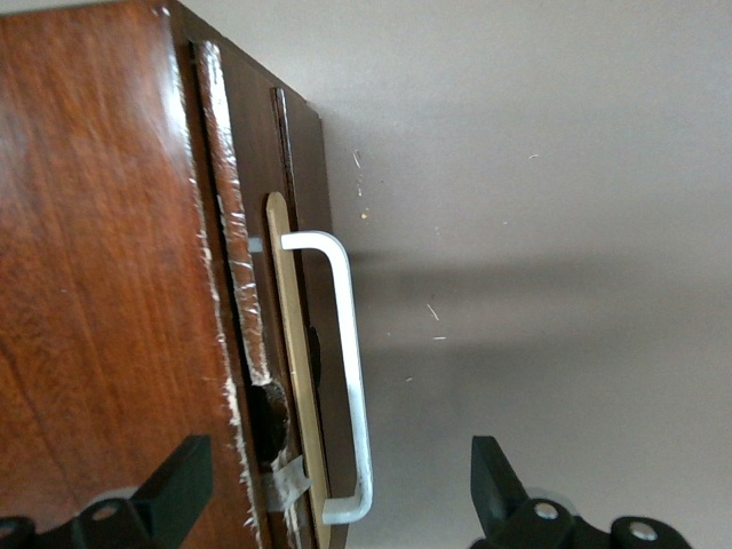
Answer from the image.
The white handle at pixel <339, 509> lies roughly 101 millimeters from the fingertips.
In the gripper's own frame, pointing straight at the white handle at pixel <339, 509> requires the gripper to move down.
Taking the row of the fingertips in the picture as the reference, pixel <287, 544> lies below it.
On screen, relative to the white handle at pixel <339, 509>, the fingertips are higher.
